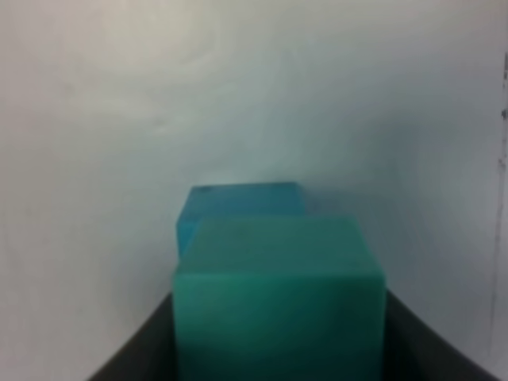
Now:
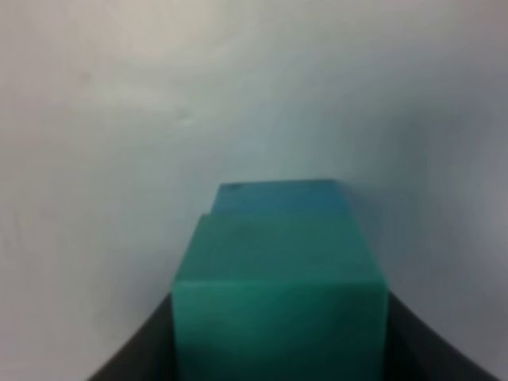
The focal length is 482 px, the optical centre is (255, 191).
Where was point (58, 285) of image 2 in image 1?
[37, 278]
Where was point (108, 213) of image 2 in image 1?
[84, 212]
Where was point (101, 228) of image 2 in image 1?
[77, 225]
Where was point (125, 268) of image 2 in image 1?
[100, 262]
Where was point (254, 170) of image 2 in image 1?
[219, 171]
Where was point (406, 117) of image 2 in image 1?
[354, 125]
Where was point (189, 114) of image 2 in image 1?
[158, 121]
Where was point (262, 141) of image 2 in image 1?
[226, 146]
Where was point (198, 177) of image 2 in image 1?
[167, 178]
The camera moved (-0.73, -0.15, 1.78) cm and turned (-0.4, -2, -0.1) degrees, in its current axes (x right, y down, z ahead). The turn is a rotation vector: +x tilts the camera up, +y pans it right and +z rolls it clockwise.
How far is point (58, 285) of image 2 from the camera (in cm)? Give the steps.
Match in image 1: (37, 278)
Lens distortion: small
Without the rotation = (37, 278) rotated by (0.4, 2, 0.1) degrees = (57, 273)
Shift in y = 273 - 285 = -12 px
Pixels from centre = 273 - 191 = 82 px
Depth = (focal length · move down - pixels from centre · move ahead) / shift = (482 · (-0.15) - 82 · 1.78) / (-12) = (-72.3 - 145.96) / (-12) = -218.26 / (-12) = 18.2 cm
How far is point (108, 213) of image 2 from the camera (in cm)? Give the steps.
Match in image 1: (84, 212)
Lens distortion: small
Without the rotation = (84, 212) rotated by (0.4, 2, 0.1) degrees = (103, 208)
Shift in x = 103 - 108 = -5 px, too small to triangulate
Depth by eye ≈ 17.8 cm
